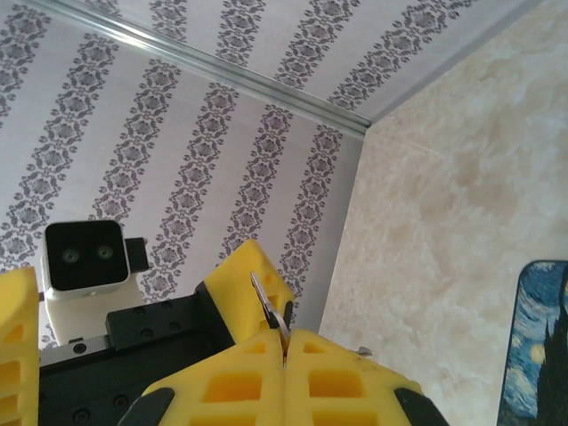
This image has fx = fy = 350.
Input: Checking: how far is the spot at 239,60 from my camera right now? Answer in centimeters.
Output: ~75.8 cm
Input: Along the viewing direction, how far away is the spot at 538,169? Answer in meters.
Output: ~0.344 m
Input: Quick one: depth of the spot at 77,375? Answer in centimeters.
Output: ~16.2 cm
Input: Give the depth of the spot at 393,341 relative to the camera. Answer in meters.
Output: ~0.475 m
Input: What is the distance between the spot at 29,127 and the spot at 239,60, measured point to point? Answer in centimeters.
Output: ~44.1 cm
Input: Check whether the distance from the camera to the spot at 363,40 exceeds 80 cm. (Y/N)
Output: N
